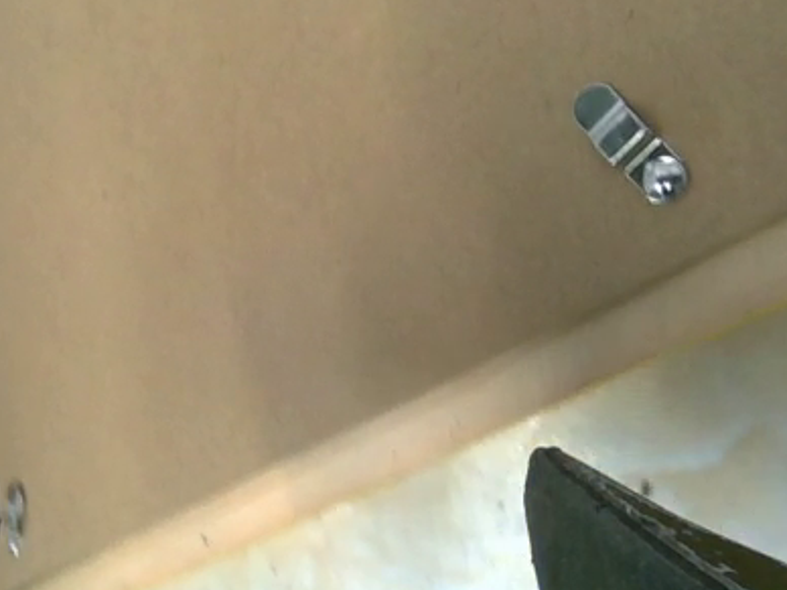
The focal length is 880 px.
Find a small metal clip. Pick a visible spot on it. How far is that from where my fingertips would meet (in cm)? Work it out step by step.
Where the fingertips would meet: pixel (261, 467), depth ≈ 14.9 cm
Small metal clip: pixel (633, 149), depth ≈ 15.7 cm
Ahead = object depth - fingertip depth = 15.7 - 14.9 = 0.8 cm
Right of the fingertips ≈ 6.7 cm
Down from the fingertips ≈ -5.6 cm
Straight-line distance = √(ahead² + right² + down²) = √(0.8² + 6.7² + (-5.6)²) = 8.8 cm
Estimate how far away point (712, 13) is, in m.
0.148
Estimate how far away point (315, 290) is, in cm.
21.1
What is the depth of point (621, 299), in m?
0.162
